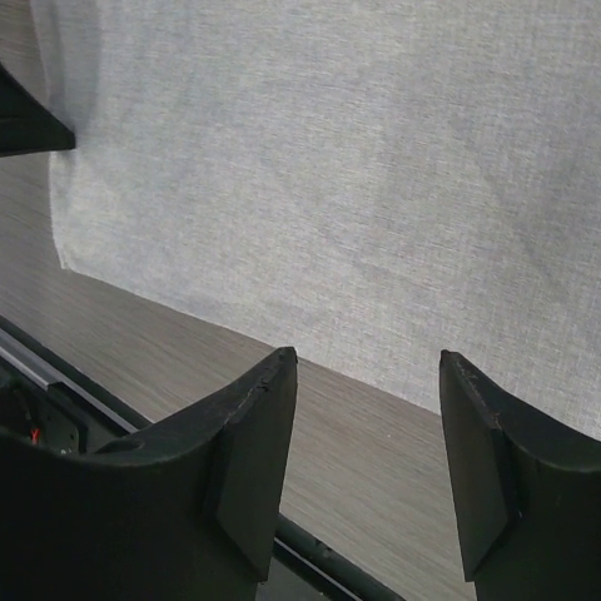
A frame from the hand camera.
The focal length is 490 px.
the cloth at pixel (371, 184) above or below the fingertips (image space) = above
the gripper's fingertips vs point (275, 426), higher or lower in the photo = higher
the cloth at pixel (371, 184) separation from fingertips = 15 centimeters
